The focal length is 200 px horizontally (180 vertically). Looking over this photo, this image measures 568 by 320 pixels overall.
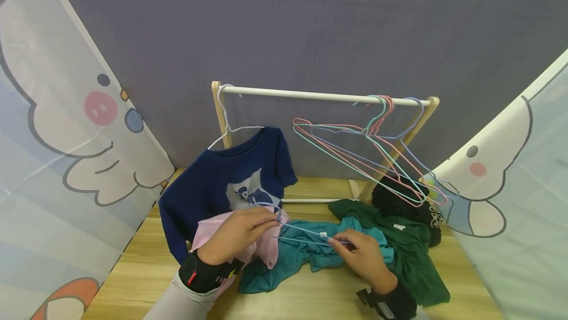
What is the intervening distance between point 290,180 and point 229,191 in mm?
261

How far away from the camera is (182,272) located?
339 millimetres

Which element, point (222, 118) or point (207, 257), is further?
point (222, 118)

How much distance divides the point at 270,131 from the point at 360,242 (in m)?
0.38

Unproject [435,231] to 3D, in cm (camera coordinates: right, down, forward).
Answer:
(45.7, 24.0, 61.0)

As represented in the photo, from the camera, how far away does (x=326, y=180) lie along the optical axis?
804 millimetres

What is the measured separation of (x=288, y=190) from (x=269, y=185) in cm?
8.4

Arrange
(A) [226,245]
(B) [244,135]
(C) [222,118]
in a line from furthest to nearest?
(B) [244,135] → (C) [222,118] → (A) [226,245]

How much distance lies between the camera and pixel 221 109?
41.4cm

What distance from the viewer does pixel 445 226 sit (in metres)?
0.67

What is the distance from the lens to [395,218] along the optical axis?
641mm

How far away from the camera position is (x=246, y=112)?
55.9 centimetres

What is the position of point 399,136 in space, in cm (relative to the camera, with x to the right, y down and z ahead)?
(25.2, -5.8, 44.4)

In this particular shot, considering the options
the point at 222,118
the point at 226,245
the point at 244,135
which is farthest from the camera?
the point at 244,135

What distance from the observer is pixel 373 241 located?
1.338 feet

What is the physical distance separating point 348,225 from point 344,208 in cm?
7.1

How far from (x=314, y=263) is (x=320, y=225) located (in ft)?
0.40

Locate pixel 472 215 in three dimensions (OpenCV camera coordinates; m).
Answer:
(0.553, 0.183, 0.591)

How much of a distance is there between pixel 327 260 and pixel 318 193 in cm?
26.8

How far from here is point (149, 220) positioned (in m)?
0.63

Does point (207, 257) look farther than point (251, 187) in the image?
No

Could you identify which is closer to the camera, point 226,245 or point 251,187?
point 226,245

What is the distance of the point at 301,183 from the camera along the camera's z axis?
786mm
